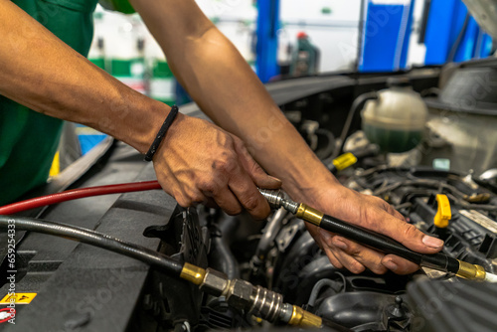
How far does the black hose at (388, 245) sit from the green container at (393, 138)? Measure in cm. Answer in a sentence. The distance separating the green container at (393, 138) and the black hose at (388, 245) is roughly 62 cm.
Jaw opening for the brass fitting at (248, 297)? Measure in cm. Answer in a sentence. The true width of the brass fitting at (248, 297) is 2 cm.
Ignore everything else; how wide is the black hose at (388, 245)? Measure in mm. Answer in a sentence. The real-world width of the black hose at (388, 245) is close to 16 mm.
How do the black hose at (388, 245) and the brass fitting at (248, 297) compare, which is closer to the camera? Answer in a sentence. Between the black hose at (388, 245) and the brass fitting at (248, 297), the one closer to the camera is the brass fitting.
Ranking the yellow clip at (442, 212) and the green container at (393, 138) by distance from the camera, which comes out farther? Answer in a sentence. Of the two, the yellow clip at (442, 212) and the green container at (393, 138), the farther is the green container.
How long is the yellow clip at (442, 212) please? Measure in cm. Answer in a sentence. The longest visible dimension of the yellow clip at (442, 212) is 4 cm.
